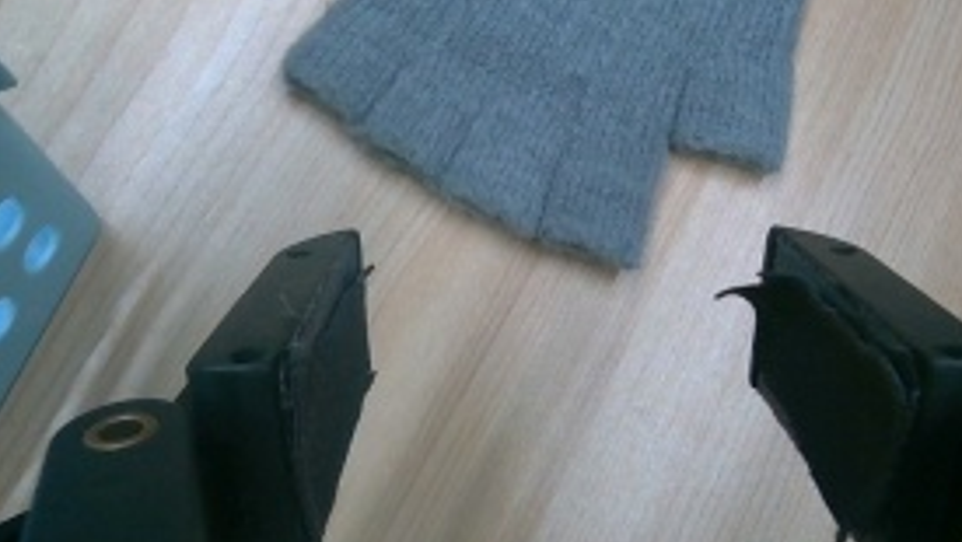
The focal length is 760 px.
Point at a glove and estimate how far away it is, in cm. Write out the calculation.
Pixel: (557, 36)
Edges: (288, 73), (788, 73)
Apparent size = 788 - 288 = 500 px
Real size ≈ 12.6 cm
Distance = focal length * real size / apparent size = 760 * 12.6 / 500 = 19.2 cm
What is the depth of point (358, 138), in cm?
17.7
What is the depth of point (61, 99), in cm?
16.8
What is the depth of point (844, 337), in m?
0.086
